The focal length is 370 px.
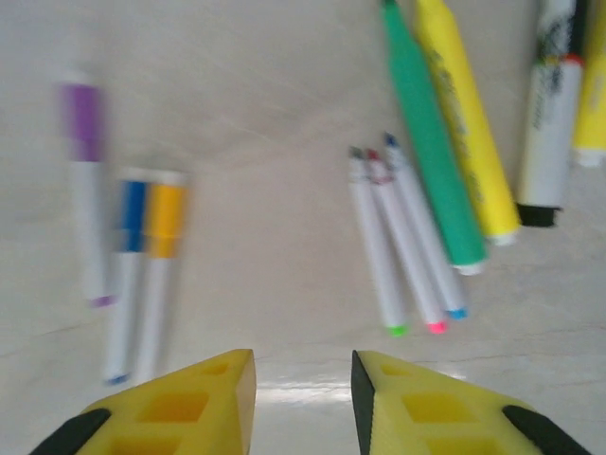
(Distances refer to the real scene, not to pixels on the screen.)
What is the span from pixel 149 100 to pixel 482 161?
15.3cm

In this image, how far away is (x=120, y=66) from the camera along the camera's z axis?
17.6 cm

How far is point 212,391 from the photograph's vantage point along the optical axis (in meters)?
0.069

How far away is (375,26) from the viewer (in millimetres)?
161

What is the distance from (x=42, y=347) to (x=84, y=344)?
0.085ft

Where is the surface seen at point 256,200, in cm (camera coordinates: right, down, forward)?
(-2.0, -1.3, 17.8)

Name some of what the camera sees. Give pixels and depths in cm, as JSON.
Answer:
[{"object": "orange-capped pen", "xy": [162, 275], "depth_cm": 18.0}, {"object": "blue-capped pen", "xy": [128, 275], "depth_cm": 18.3}, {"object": "yellow marker", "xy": [464, 124], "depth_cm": 15.0}, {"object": "green marker", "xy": [426, 142], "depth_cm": 15.5}, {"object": "white marker", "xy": [549, 124], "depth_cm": 14.6}, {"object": "purple-capped pen", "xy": [86, 190], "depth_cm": 17.9}]

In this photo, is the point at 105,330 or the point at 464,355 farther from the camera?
the point at 105,330

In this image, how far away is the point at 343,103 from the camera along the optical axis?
167 mm

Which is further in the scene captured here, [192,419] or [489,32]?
[489,32]

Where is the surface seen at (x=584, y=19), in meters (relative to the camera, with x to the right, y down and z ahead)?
(0.108, -0.079, 0.139)

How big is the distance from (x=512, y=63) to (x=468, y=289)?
0.100m

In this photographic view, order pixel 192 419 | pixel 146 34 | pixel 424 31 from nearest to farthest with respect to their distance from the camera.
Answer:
pixel 192 419 → pixel 424 31 → pixel 146 34

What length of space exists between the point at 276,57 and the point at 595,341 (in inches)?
7.68

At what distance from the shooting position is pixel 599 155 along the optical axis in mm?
147

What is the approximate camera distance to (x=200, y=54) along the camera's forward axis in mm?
171

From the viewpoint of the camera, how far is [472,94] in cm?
14.8

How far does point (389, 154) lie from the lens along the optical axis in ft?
0.539
